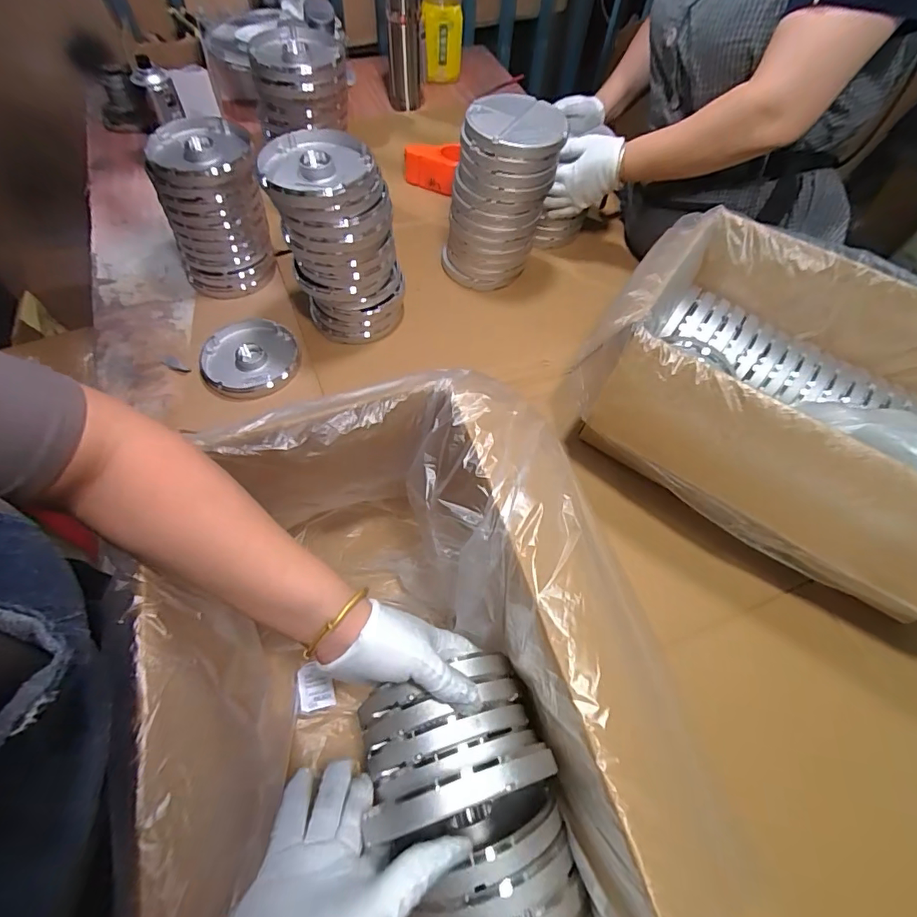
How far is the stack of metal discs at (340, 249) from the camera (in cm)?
65.8
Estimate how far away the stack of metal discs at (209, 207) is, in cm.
72.4
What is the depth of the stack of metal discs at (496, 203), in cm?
72.8
